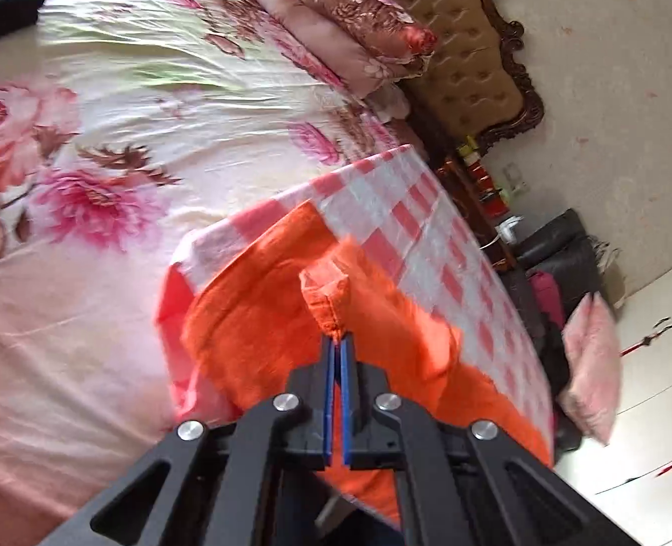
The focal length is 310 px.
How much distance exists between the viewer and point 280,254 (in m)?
0.218

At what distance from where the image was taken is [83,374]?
0.183m

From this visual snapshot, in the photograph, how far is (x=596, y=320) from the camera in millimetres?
1058

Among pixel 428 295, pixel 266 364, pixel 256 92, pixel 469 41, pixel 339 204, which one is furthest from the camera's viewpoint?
pixel 469 41

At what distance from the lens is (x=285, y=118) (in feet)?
1.899

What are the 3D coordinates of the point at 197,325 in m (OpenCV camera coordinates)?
(-0.083, 0.032, 0.173)

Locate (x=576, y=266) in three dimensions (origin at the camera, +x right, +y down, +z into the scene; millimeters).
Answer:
(1187, -29, 1211)

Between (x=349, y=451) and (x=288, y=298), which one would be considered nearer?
(x=349, y=451)

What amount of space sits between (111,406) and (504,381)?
0.544 metres

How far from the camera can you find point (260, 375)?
184 millimetres

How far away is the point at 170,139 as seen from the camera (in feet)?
1.156

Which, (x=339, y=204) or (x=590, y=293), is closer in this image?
(x=339, y=204)

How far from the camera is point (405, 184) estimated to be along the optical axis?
50.5 cm

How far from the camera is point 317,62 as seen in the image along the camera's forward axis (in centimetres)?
93.5

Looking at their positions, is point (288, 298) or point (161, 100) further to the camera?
point (161, 100)

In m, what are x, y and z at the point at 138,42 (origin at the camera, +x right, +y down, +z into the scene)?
(-0.358, -0.412, 0.358)

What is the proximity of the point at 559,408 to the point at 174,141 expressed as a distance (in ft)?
5.420

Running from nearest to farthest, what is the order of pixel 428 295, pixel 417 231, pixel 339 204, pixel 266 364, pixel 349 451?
pixel 349 451
pixel 266 364
pixel 339 204
pixel 428 295
pixel 417 231

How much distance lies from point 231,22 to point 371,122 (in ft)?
1.906

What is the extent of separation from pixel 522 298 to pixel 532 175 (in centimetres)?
79.9

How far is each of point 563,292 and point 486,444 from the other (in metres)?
1.599

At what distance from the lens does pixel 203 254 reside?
0.185 metres
